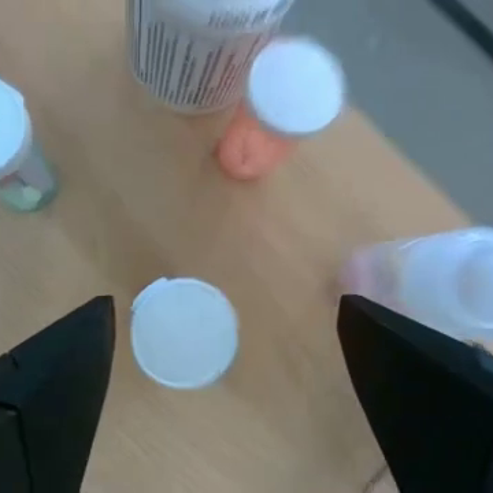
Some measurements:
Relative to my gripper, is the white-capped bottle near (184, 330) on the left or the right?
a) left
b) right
a)
